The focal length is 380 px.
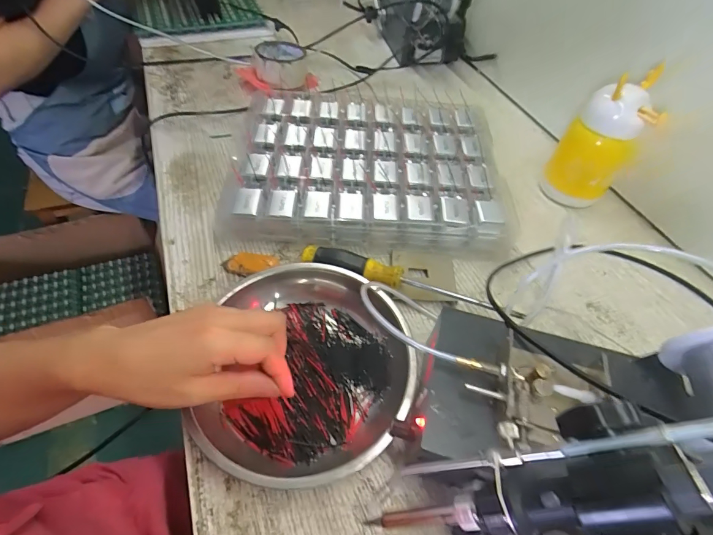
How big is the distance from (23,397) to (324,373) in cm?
20.8

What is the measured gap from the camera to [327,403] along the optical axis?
313mm

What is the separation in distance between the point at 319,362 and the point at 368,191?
0.641 ft

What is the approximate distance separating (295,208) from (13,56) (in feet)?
1.743

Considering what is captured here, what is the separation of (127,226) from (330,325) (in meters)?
0.753

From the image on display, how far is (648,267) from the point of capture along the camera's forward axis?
0.430 metres

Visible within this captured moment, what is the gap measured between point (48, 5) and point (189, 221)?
0.523 meters

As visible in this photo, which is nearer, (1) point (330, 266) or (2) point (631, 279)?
(1) point (330, 266)

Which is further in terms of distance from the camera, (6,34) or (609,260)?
(6,34)

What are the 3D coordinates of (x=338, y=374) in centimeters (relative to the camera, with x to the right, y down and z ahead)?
(-1.6, 9.4, 33.2)

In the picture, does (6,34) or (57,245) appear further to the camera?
(57,245)

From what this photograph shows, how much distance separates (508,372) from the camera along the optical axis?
24.6cm

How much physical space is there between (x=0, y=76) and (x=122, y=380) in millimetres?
630

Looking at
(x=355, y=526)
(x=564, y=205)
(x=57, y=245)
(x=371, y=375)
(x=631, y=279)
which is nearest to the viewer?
(x=355, y=526)

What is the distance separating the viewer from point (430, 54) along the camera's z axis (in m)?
0.649

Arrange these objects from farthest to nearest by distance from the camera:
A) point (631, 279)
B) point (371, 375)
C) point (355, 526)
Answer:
point (631, 279) → point (371, 375) → point (355, 526)

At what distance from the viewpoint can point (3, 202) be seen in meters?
1.582

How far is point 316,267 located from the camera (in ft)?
1.199

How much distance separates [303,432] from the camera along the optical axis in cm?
29.8

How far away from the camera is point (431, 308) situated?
37.8cm

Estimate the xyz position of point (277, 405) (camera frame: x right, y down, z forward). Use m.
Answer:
(-0.065, 0.113, 0.309)

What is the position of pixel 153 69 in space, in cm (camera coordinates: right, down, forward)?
(-33.7, -32.8, 62.3)

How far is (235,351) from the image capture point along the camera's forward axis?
9.72 inches
